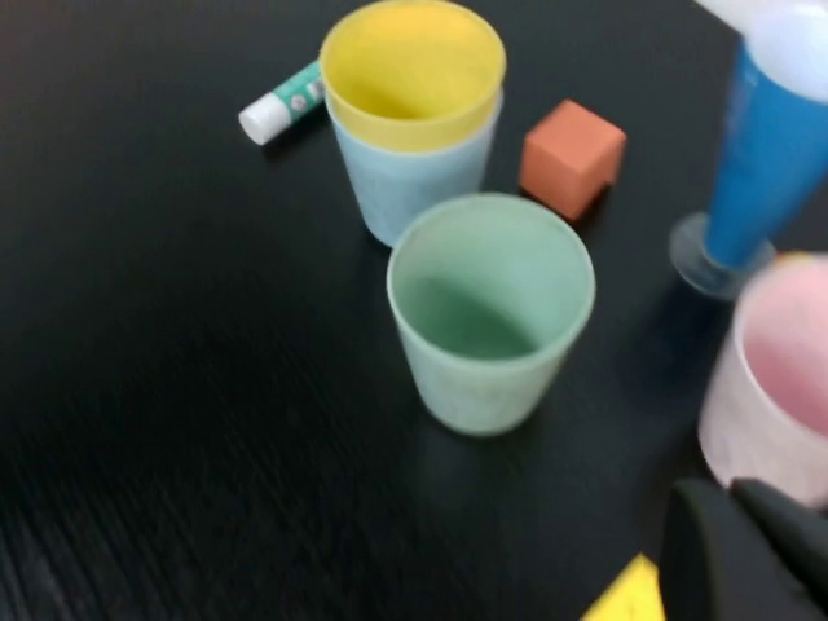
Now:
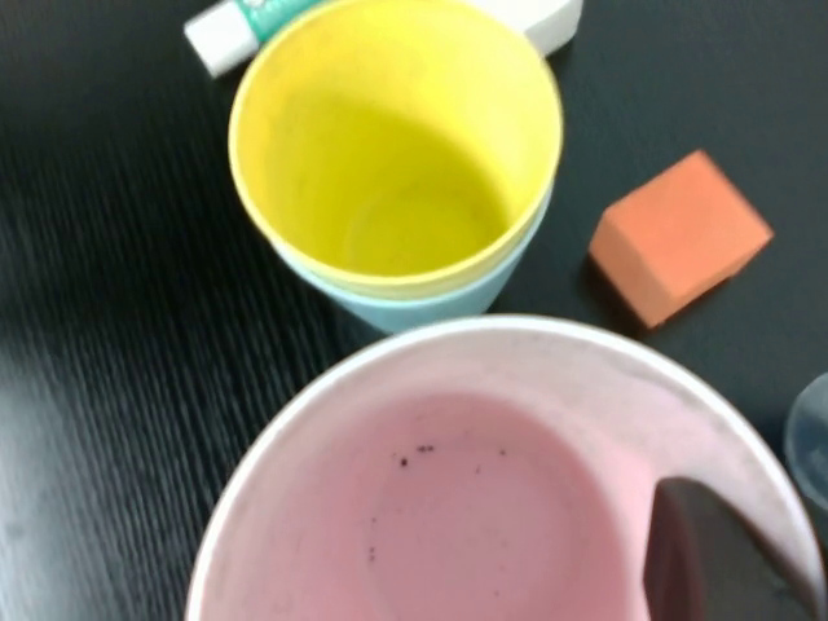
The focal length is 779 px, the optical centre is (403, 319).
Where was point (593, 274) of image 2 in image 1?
[523, 197]
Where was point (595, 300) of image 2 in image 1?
hidden
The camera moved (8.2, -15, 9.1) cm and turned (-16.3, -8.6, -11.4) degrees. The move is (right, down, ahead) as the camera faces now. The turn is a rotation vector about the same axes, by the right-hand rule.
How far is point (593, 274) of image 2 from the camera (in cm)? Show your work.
Same point in image 1: (523, 197)
Lens distortion: small
With the camera's turn undone = (523, 197) rotated by (16.3, 8.6, 11.4) degrees = (712, -13)
Parallax in y = -13 - 274 = -287 px
Pixels from centre = -13 - 319 = -332 px
Depth = (focal length × move down - pixels from centre × move ahead) / parallax = (779 × (-15) - (-332) × 9.1) / (-287) = (-11685 - (-3021.2)) / (-287) = -8663.8 / (-287) = 30.2 cm
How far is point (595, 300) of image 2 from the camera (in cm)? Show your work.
Same point in image 1: hidden, so can't triangulate
Estimated depth ≈ 29.8 cm
